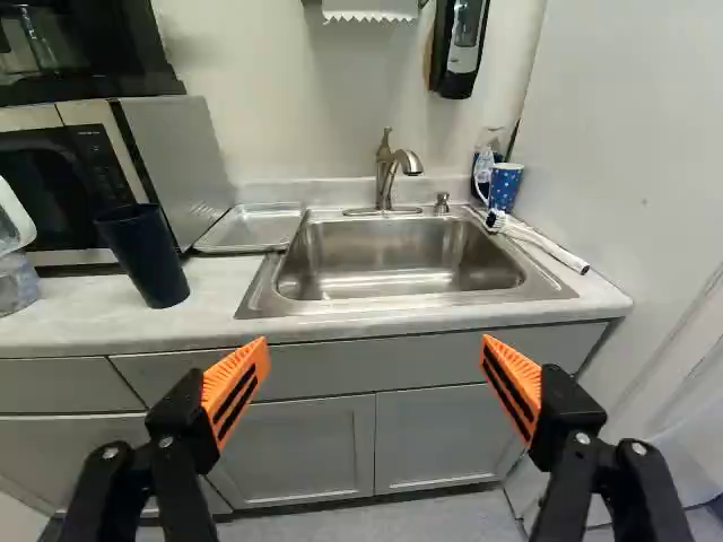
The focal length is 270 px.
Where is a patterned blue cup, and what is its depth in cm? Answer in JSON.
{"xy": [505, 183], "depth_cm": 80.6}
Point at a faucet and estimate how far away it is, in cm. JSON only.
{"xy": [390, 158], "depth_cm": 73.0}
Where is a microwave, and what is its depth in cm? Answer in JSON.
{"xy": [81, 158], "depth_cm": 44.9}
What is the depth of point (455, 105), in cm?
83.5
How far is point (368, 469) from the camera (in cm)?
77.0
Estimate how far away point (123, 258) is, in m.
0.427
